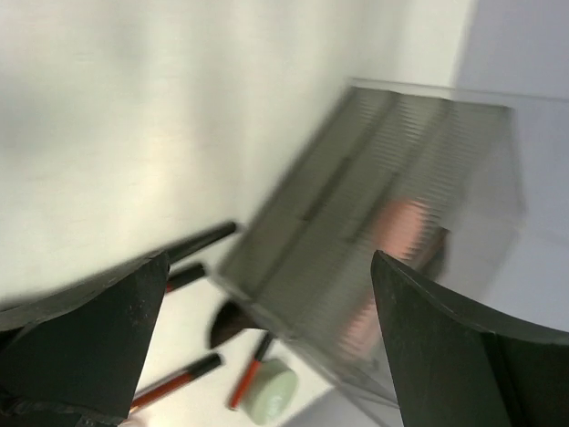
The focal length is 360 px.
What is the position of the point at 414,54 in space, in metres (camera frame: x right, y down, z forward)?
(0.141, -0.172, 0.387)

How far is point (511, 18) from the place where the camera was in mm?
494

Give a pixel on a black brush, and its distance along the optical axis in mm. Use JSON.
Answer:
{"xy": [206, 238], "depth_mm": 293}

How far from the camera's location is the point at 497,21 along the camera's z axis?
47.3 cm

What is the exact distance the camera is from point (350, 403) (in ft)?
2.115

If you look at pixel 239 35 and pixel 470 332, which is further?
pixel 239 35

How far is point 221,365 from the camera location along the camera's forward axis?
0.356 meters

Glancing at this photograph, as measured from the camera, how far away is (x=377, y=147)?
33.4cm

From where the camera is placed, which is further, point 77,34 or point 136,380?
point 77,34

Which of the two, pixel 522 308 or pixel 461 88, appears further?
pixel 522 308

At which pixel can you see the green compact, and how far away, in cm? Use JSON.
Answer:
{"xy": [270, 393], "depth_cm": 41.8}

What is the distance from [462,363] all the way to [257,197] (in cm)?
25.5

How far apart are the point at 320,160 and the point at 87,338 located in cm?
27.8

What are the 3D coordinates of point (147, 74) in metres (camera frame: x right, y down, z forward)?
(-0.087, -0.088, 0.226)

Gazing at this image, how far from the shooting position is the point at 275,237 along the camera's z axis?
0.324 metres

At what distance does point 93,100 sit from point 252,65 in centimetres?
11.6

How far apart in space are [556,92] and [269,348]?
49.3 centimetres

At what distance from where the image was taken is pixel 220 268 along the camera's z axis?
12.53 inches

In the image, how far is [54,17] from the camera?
0.188 meters
